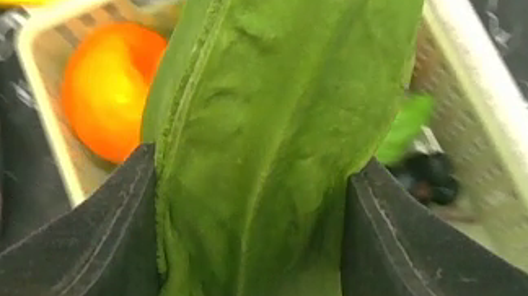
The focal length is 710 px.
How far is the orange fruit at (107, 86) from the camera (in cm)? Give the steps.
True span ≈ 7.5 cm
Endpoints: (90, 150), (125, 21)
Span in pixels = √((125 - 90)² + (150 - 21)²) = 134 px
Distance = focal length · true span / span in pixels = 710 · 7.5 / 134 = 39.7 cm
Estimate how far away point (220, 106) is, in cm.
12.4
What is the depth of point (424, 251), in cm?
8.6
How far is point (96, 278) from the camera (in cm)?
7.7
